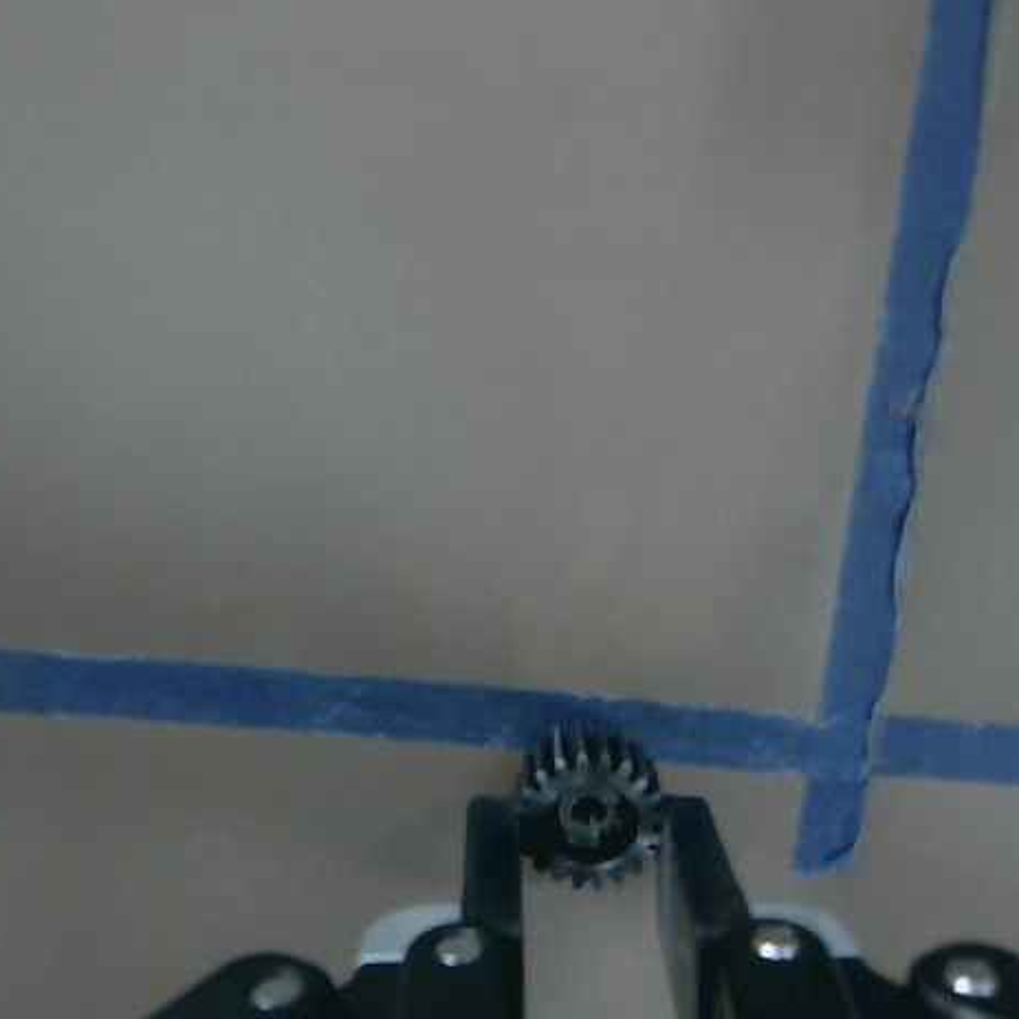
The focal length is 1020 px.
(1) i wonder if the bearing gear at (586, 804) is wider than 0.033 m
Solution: no
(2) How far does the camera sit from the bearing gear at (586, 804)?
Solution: 5.8 in
